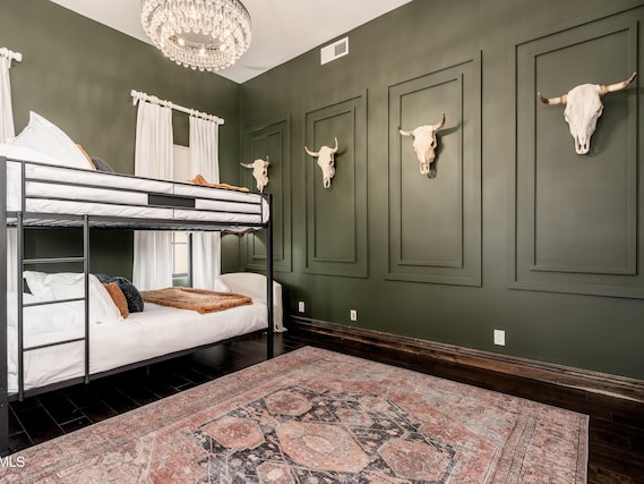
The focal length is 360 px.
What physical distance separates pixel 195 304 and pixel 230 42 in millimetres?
2194

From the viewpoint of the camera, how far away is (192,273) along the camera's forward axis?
14.7 feet

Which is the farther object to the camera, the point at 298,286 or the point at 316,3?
the point at 298,286

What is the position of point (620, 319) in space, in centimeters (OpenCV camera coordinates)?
(214, 55, 268)

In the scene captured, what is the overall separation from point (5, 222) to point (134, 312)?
3.83 feet

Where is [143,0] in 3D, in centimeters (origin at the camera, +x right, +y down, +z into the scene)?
(-135, -182, 264)

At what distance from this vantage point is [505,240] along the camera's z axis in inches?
122

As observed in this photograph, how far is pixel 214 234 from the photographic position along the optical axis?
466 cm

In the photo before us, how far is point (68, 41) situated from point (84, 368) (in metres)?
3.31

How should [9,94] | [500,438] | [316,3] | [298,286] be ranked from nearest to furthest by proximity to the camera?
[500,438], [9,94], [316,3], [298,286]

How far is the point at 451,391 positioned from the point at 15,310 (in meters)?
3.00

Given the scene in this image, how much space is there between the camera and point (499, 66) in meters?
3.14

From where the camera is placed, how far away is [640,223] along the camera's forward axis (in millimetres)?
2588

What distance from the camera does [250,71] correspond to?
4927 mm

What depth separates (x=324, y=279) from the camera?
433 cm

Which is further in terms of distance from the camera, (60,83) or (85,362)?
(60,83)

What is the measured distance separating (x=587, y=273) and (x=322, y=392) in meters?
2.16

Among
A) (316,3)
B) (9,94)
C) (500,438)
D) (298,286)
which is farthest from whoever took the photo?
(298,286)

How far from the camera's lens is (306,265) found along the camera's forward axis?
14.8ft

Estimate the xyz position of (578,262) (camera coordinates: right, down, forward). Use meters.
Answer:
(1.93, 0.15, 2.80)

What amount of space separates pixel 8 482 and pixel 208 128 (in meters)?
4.15

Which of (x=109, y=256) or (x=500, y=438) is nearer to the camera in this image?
(x=500, y=438)

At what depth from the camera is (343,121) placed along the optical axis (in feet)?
13.7
